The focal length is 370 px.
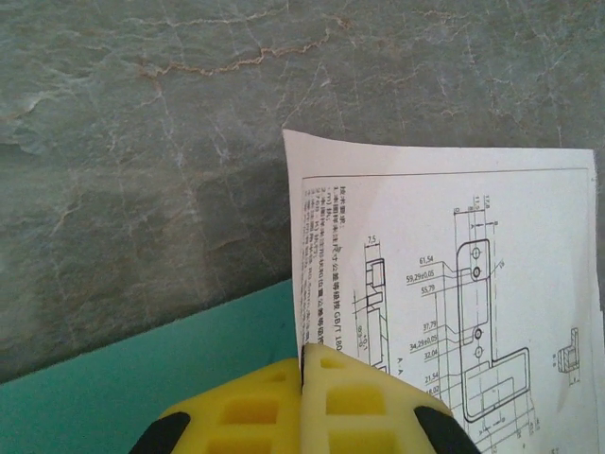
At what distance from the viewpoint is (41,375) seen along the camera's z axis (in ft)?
0.280

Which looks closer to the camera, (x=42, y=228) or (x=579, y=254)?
(x=42, y=228)

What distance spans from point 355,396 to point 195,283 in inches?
2.07

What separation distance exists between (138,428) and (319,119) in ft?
0.336

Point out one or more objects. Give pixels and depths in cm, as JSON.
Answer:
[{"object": "files", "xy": [454, 284], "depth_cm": 14.3}, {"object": "folder", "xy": [142, 378], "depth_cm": 9.5}]

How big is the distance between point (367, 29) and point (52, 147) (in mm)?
105

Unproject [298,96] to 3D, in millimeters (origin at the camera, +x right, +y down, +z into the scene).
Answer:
(0, -41, 117)

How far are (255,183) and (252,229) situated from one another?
0.013 meters

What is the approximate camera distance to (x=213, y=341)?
0.340 ft

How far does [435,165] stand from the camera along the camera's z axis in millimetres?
142

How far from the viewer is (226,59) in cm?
10.6

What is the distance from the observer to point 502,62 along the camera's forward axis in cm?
16.3

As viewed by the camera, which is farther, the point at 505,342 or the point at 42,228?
the point at 505,342

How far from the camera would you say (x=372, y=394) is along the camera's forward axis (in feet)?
0.233

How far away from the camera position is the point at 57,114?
8.7 cm

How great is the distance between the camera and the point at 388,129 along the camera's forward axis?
13.3 centimetres

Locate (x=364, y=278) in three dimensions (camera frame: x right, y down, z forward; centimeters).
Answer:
(2.2, 1.7, 12.2)

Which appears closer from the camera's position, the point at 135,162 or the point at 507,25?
the point at 135,162
